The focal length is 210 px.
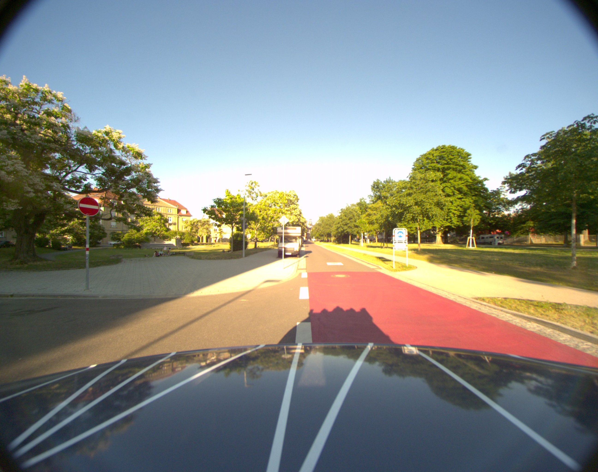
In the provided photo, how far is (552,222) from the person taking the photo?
2499 cm

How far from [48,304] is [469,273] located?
49.9ft

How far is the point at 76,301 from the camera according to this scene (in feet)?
19.5

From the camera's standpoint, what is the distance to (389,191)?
6924cm

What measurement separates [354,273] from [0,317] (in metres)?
11.2

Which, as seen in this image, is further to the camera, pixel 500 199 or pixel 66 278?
pixel 500 199

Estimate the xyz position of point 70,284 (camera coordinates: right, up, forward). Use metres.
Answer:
(-8.52, -1.71, 7.79)

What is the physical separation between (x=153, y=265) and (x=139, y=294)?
6.89 m

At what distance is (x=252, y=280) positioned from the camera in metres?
8.95

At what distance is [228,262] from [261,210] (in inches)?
672

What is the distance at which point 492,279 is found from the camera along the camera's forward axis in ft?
27.0

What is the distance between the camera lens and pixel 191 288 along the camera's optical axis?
748 cm

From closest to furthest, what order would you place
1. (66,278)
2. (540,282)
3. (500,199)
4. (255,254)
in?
(540,282), (66,278), (255,254), (500,199)

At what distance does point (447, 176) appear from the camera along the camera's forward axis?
38.0 metres

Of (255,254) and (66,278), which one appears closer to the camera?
(66,278)

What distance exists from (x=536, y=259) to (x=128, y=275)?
23.3m

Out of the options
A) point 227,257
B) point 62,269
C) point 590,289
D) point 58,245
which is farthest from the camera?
point 58,245

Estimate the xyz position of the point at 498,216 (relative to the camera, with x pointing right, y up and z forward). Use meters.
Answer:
(54.49, 5.85, 57.81)

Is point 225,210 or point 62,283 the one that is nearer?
point 62,283

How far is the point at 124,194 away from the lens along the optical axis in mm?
14360

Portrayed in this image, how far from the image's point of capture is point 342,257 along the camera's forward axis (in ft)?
65.3

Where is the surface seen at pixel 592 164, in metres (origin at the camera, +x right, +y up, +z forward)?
(10.05, 2.52, 7.22)

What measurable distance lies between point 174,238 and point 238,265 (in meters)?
71.5
